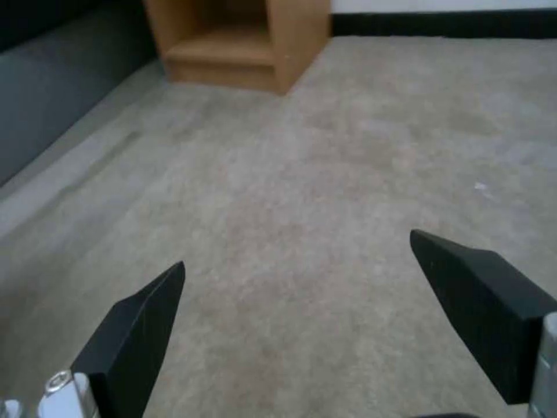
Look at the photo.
The direct distance between the surface at [438, 158] and the surface at [87, 42] works out to 887 mm.
From the surface at [318, 351] to the surface at [227, 235] it is 186 mm.
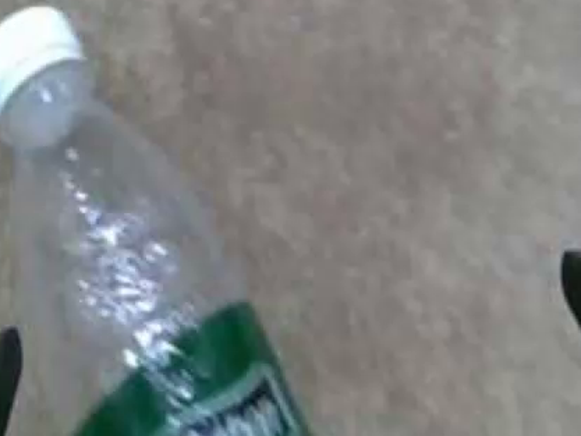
The direct distance between the surface at [277, 326] and the surface at [50, 96] works out to 88 mm.
From the surface at [42, 141] to the surface at [332, 87] it is 110 mm.
